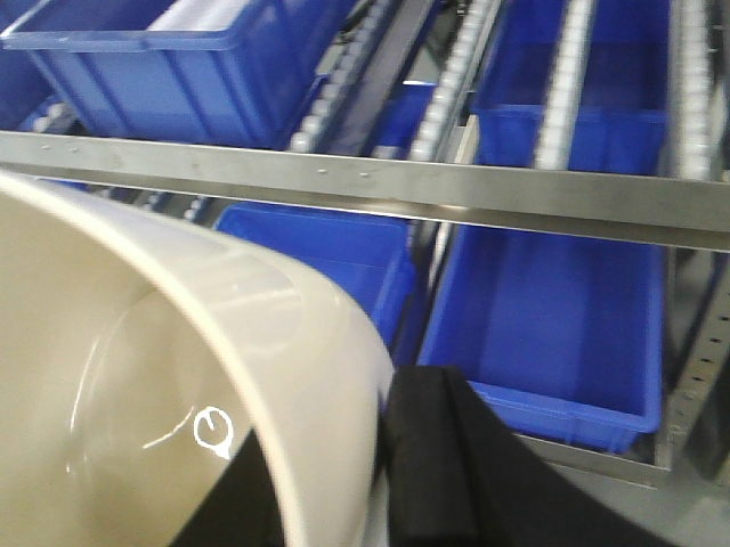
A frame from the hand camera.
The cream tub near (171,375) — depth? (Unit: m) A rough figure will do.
0.17m.

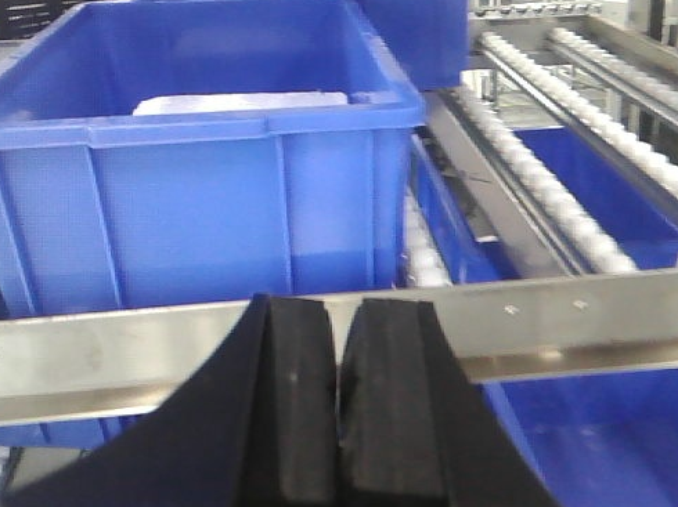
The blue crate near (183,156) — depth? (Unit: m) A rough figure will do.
0.49m.

